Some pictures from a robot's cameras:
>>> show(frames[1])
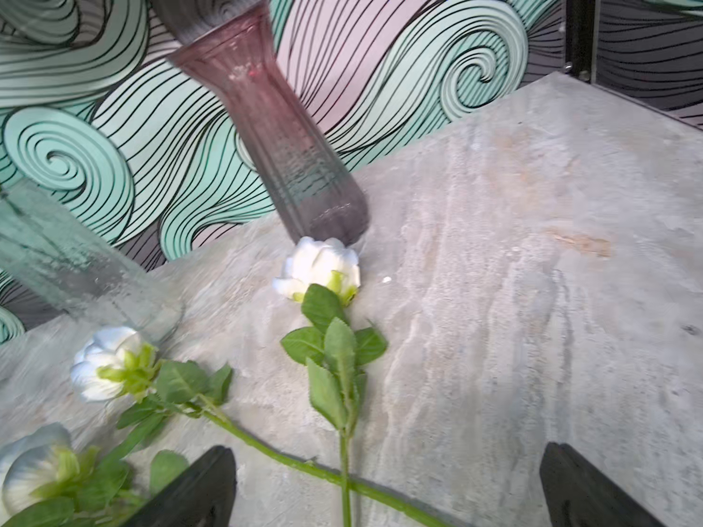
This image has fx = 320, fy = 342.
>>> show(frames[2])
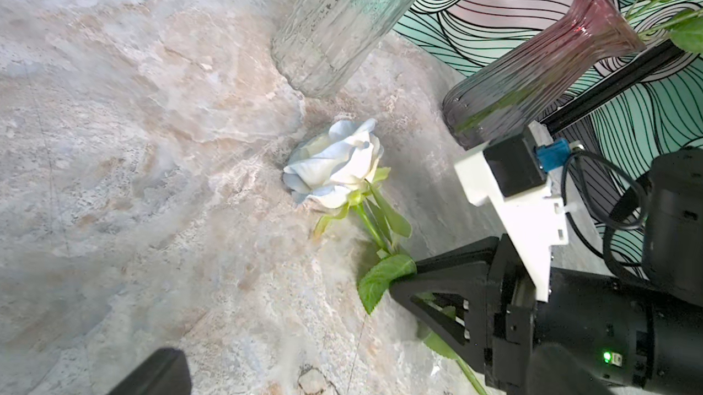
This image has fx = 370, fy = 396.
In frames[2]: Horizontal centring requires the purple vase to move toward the left.
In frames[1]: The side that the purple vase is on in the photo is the left.
